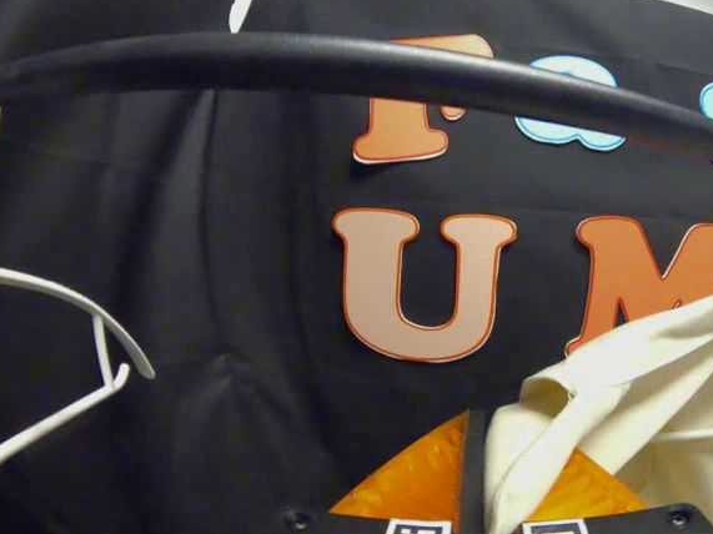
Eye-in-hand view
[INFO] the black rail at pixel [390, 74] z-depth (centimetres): 9.1
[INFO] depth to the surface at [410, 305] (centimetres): 69.6
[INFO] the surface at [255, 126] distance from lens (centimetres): 76.2
